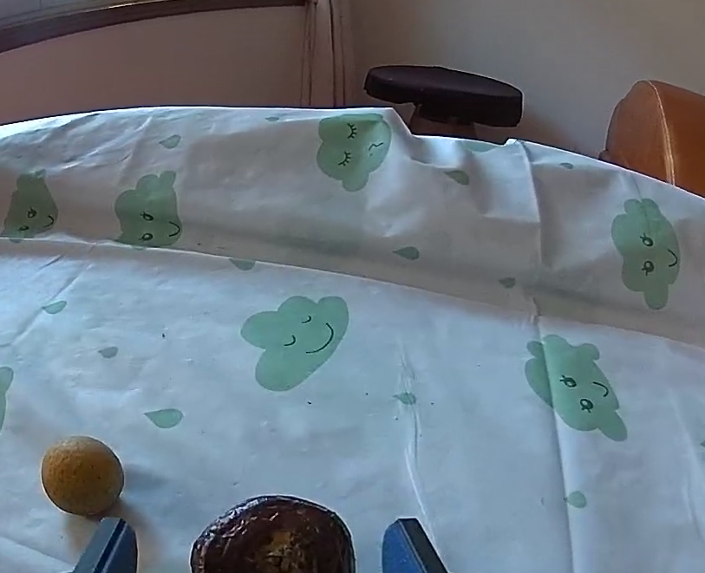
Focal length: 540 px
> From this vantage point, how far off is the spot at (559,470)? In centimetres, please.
17.4 cm
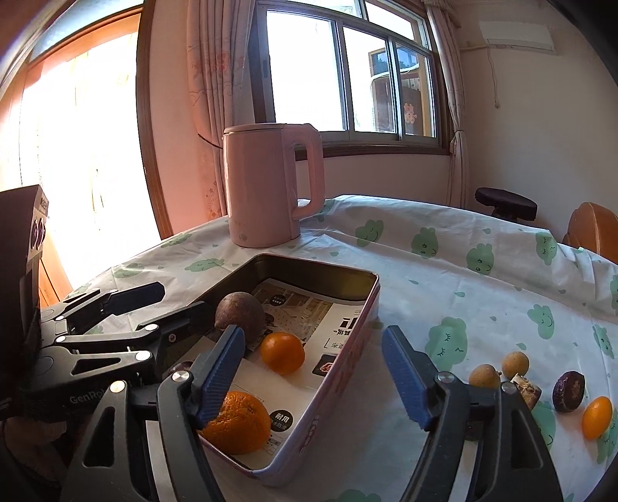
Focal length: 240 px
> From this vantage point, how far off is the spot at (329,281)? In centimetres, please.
25.6 cm
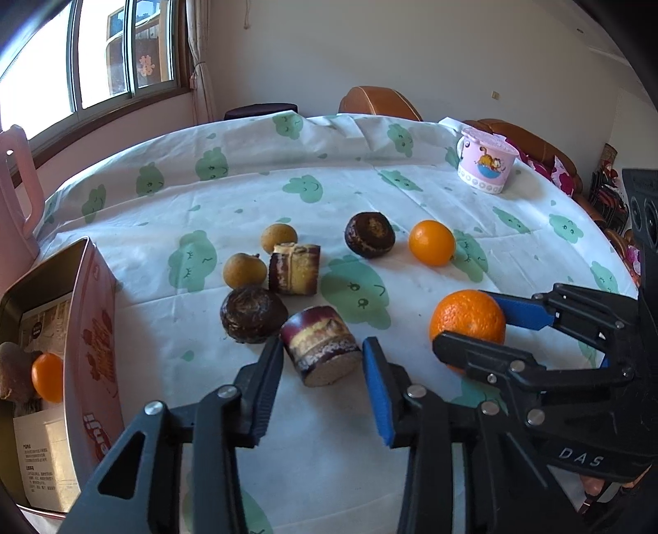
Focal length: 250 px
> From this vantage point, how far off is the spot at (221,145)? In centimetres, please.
27.9 cm
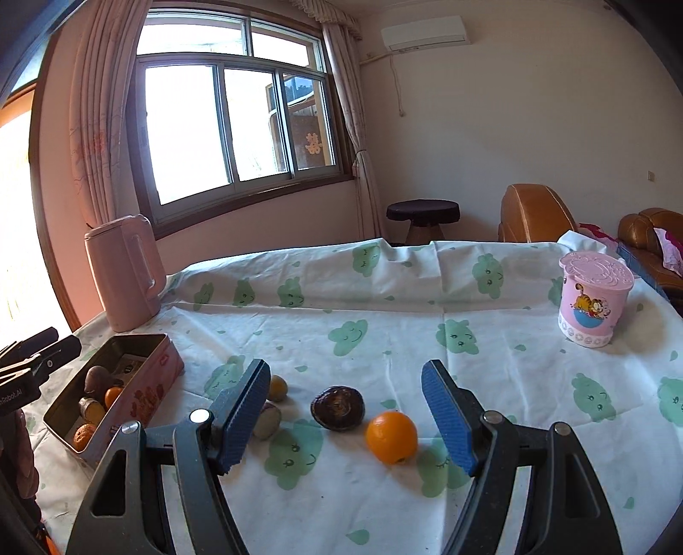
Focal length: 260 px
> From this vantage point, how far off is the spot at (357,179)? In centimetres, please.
219.0 cm
